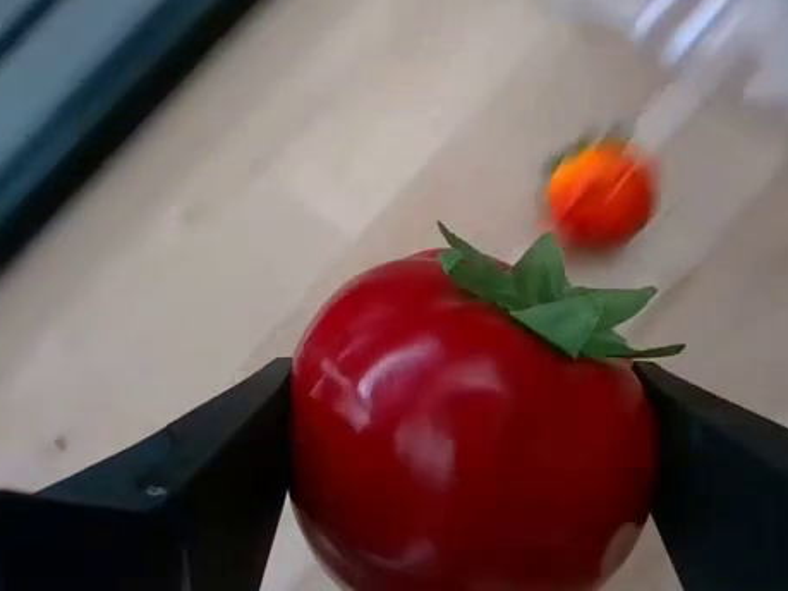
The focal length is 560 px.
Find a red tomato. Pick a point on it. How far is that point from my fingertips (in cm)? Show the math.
Where the fingertips would meet: pixel (470, 384), depth: about 11.0 cm
Red tomato: pixel (476, 459), depth: about 7.8 cm
Ahead = object depth - fingertip depth = 7.8 - 11.0 = -3.2 cm
Right of the fingertips: about -0.2 cm
Down from the fingertips: about 0.5 cm
Total distance = sqrt(ahead^2 + right^2 + down^2) = sqrt((-3.2)^2 + (-0.2)^2 + 0.5^2) = 3.2 cm
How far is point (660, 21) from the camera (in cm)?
20.1
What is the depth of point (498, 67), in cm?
20.6
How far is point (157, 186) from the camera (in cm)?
21.6
